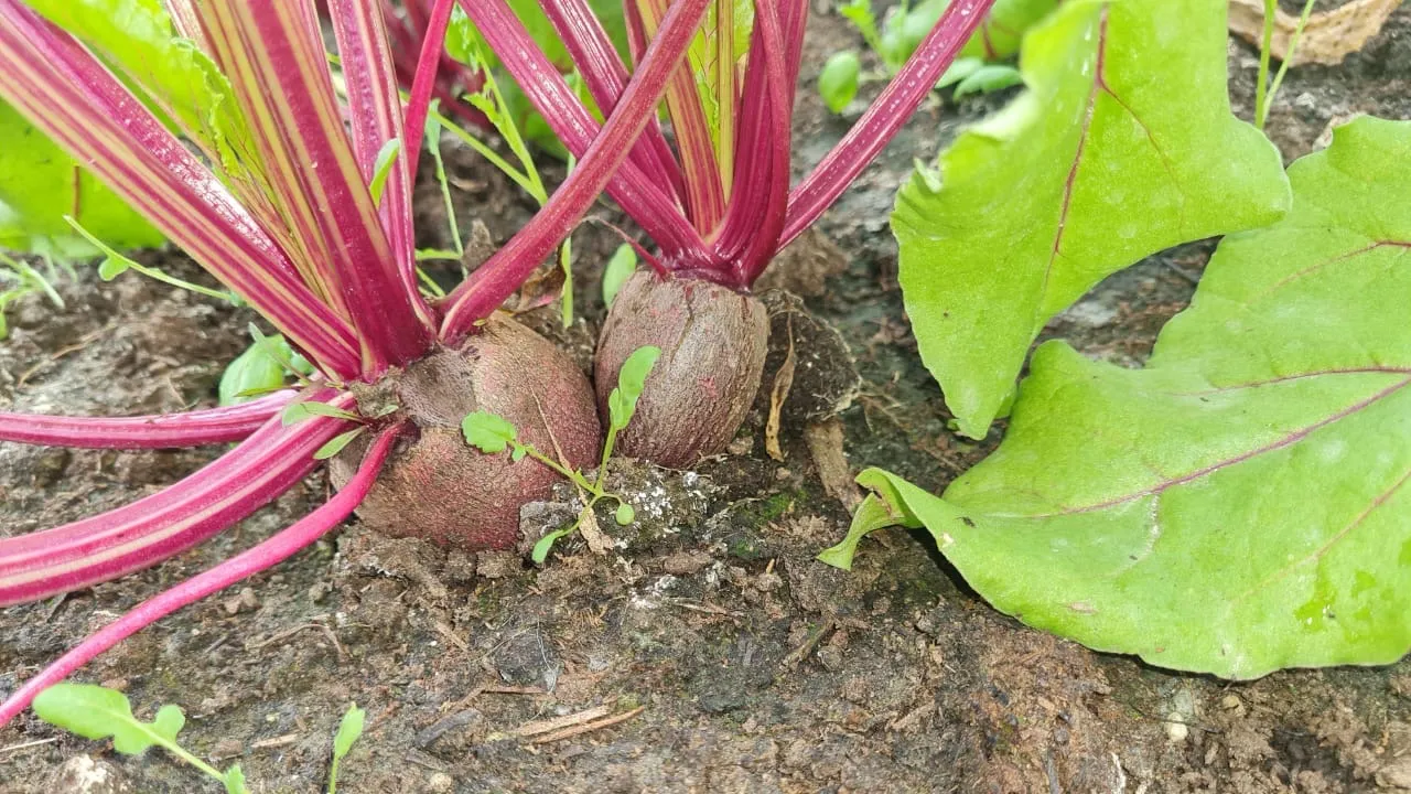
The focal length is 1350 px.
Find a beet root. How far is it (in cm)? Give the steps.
Pixel: (456, 468)
Edge pixels: (366, 522), (572, 361)
Apparent size = √((572 − 366)² + (522 − 361)²) = 261 px
Physical size ≈ 6.8 cm
Depth = focal length × physical size / apparent size = 1350 × 6.8 / 261 = 35.2 cm
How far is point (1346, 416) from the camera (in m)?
0.328
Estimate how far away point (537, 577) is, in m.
0.350
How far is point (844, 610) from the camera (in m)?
0.340
